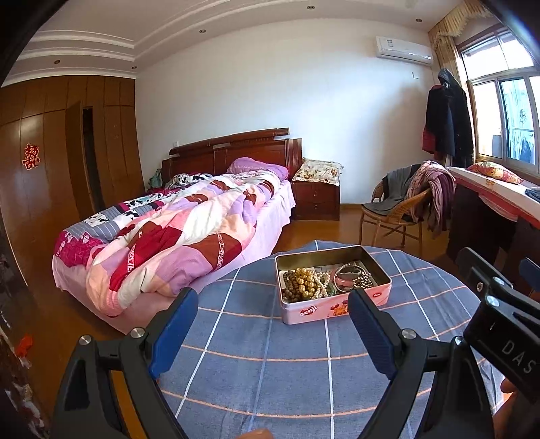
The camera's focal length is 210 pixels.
Prompt: Tell which is farther away: the spot at (191, 88) or the spot at (444, 203).
Response: The spot at (191, 88) is farther.

Prompt: Tell which is farther away: the spot at (205, 327) or the spot at (298, 85).
Response: The spot at (298, 85) is farther.

Prompt: Tell which is farther away: the spot at (315, 397) or the spot at (311, 188).
Response: The spot at (311, 188) is farther.

Prompt: Please determine how far apart the spot at (205, 327) and the spot at (315, 397) are. (Unit: centimetres)
Response: roughly 20.7 cm

Prompt: How far does the spot at (203, 404) lie from the point of view of this shot? (Unit: centimetres)
Response: Roughly 17.8 cm.

Prompt: how far is the spot at (191, 88) from the spot at (311, 188) in real life
(Unit: centimetres)
Response: Estimated: 224.8 cm.

